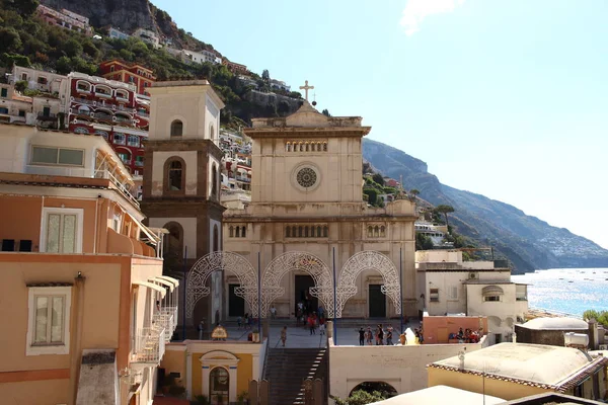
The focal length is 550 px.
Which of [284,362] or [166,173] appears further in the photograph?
[166,173]

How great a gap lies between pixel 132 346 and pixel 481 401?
9.32 m

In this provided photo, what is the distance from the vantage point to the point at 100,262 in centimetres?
1381

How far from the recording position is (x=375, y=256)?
2795cm

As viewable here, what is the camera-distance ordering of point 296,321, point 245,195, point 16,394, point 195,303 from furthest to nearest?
point 245,195, point 296,321, point 195,303, point 16,394

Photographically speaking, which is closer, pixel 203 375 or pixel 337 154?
pixel 203 375

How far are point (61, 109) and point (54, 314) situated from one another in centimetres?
6851

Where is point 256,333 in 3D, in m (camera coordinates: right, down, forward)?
(-2.08, 5.78, 24.14)

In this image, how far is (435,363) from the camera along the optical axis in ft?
57.6

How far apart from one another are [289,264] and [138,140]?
4649 cm

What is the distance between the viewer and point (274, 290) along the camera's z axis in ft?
100

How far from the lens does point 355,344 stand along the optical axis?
86.2 feet

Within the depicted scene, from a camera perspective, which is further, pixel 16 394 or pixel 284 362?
pixel 284 362

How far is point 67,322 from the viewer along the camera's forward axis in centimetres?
1341

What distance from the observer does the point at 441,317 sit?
2583cm

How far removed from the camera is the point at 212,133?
32.6 meters

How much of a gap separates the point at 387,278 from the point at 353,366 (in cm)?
564

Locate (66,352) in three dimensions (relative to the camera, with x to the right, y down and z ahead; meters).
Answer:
(-5.79, 3.67, 13.35)

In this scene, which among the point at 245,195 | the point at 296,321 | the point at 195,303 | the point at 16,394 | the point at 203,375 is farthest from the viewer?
the point at 245,195

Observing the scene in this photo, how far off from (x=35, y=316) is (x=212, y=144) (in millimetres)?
18422

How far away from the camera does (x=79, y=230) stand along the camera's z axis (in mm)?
15859

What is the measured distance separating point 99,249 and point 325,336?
618 inches

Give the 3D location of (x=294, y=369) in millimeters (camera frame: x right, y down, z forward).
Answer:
(-431, 7470, 24547)
